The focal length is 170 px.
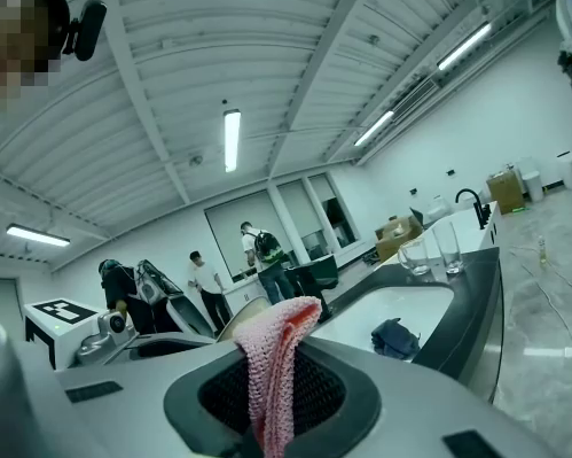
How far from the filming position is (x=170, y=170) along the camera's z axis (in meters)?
2.18

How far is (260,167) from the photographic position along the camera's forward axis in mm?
3765

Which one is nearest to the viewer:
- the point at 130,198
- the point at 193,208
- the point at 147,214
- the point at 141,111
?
the point at 141,111

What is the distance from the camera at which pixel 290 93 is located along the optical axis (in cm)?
216.5

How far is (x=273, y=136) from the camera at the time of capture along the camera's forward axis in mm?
2680

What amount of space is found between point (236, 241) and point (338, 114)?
3.35 m

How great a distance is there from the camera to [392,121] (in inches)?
138.60

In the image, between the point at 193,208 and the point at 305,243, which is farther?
the point at 305,243

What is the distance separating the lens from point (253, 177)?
3861 mm

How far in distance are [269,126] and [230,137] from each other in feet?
3.00

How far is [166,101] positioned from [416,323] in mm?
2516

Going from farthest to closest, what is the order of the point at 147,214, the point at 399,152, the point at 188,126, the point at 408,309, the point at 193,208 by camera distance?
the point at 399,152 → the point at 193,208 → the point at 147,214 → the point at 188,126 → the point at 408,309

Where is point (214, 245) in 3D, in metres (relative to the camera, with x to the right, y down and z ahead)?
(-1.504, 0.324, 3.474)

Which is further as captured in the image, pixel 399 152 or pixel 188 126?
pixel 399 152

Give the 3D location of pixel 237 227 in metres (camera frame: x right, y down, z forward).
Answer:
(-1.079, -0.035, 3.799)

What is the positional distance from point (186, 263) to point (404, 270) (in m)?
3.63

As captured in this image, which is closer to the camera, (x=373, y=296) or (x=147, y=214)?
(x=373, y=296)

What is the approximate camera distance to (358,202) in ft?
14.99

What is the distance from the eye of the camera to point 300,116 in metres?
2.74

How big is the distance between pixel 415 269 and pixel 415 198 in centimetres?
479.7

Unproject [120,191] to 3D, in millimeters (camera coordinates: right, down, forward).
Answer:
(-2597, -676, 2085)

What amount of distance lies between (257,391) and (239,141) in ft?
9.19

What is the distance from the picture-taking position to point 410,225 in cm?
259.5
